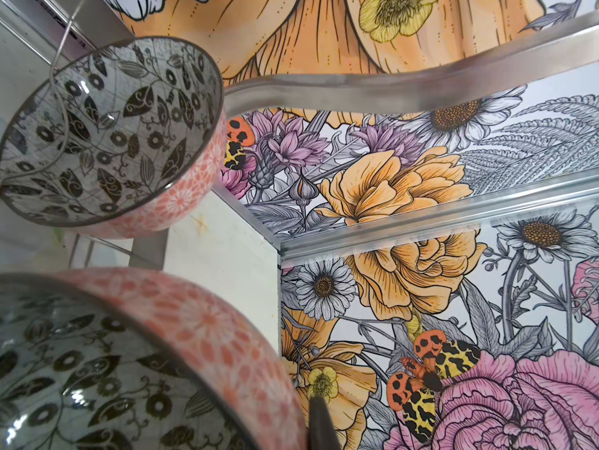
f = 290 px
Q1. Which object lies further away from the lens, the spot at (25, 441) or the spot at (283, 169)?
A1. It would be the spot at (283, 169).

Q2. Which object lies further away from the lens, the spot at (464, 66) or the spot at (493, 358)?
A2. It would be the spot at (493, 358).

Q3. Which object lies further away from the lens, the spot at (40, 111) or the spot at (550, 300)?
A3. It would be the spot at (550, 300).

